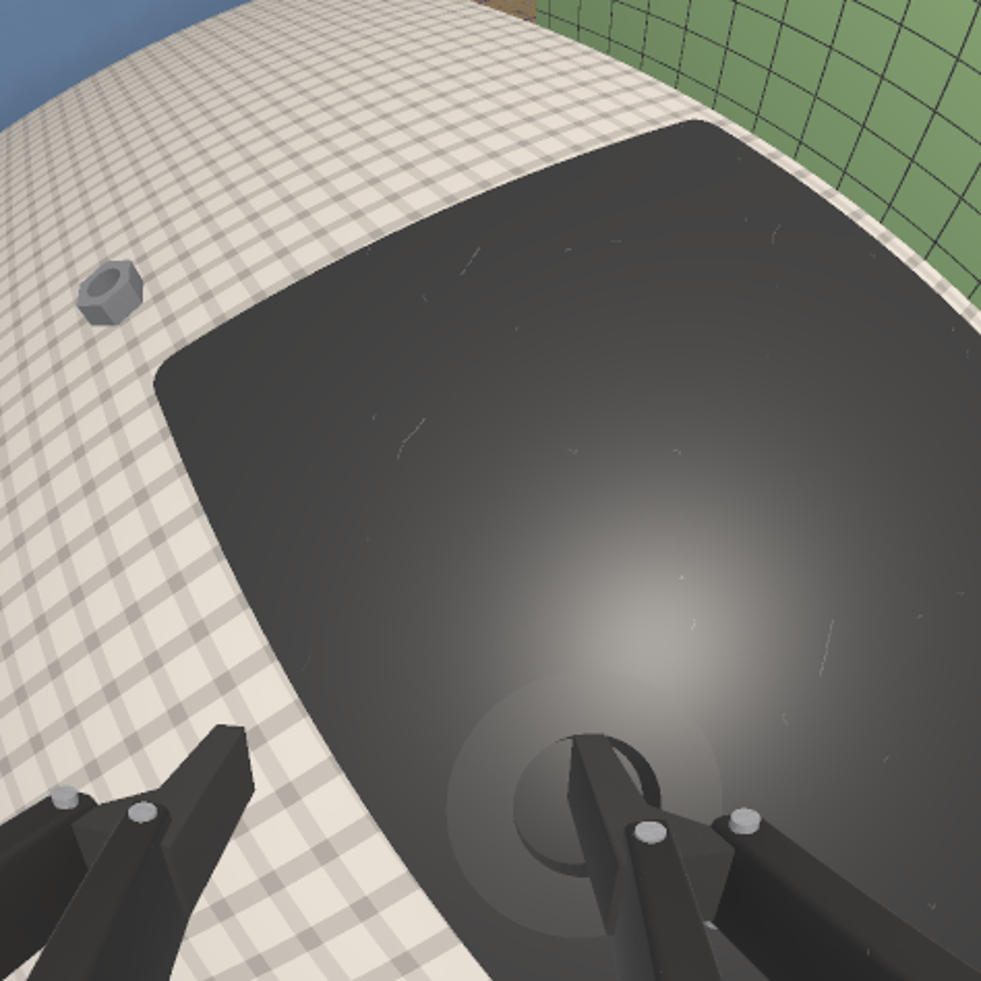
- Find the offset of the nut from the fingertip point, expressed in the gripper frame.
- 128mm to the left / 117mm up / 116mm forward
- Find the offset of the spot at pixel 207,203 from the fingertip point, expressed in the gripper frame.
- 109mm to the left / 171mm up / 163mm forward
- Find the offset of the spot at pixel 748,183 from the fingertip point, expressed in the gripper frame.
- 141mm to the right / 177mm up / 144mm forward
